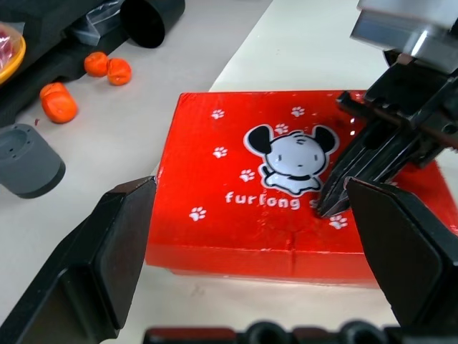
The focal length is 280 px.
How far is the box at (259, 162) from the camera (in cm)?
23.9
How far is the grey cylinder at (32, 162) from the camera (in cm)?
31.2
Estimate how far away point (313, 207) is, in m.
0.188
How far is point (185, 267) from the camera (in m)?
0.213
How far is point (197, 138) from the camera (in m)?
0.234
